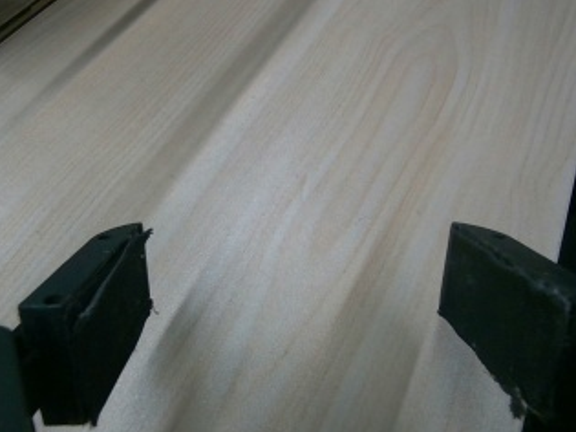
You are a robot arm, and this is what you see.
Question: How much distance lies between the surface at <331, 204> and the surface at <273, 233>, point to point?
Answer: roughly 23mm

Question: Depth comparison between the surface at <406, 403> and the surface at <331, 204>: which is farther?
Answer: the surface at <331, 204>

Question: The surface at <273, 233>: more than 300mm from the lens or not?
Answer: no

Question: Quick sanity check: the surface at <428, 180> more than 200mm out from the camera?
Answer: no

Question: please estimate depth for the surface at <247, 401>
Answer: roughly 109mm

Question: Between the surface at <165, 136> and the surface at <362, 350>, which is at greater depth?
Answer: the surface at <165, 136>

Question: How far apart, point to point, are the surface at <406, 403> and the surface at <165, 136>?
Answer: roughly 122mm

